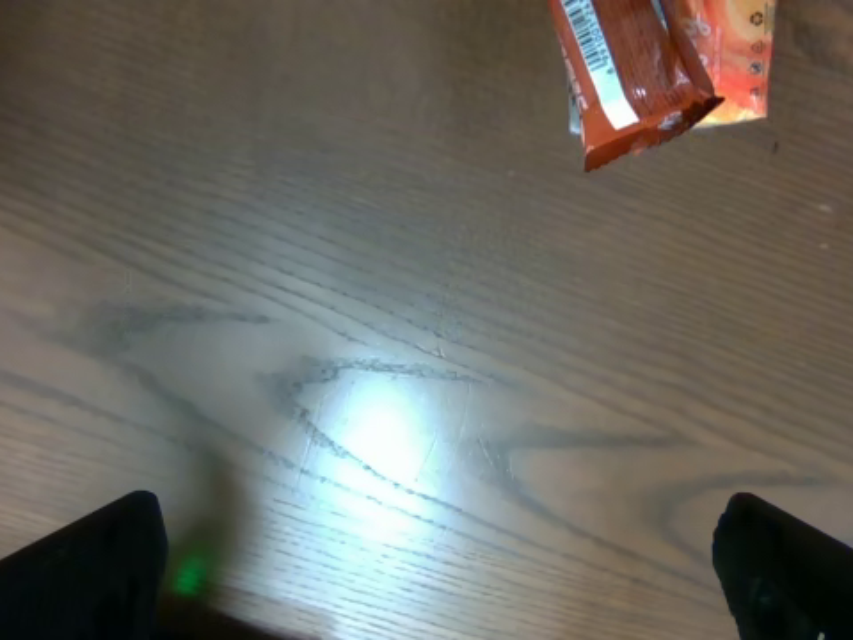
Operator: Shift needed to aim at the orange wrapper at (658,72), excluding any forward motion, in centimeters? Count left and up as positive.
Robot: -7.7, 6.2
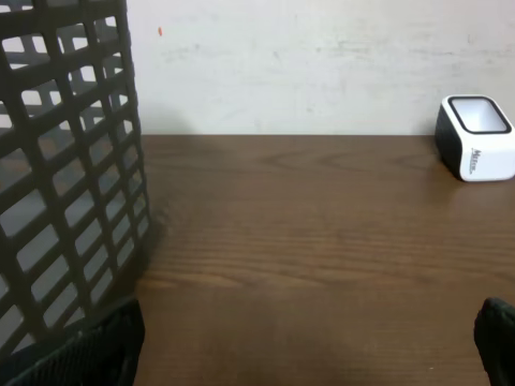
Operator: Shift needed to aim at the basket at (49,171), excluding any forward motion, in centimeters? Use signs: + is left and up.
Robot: 13.9, 0.1
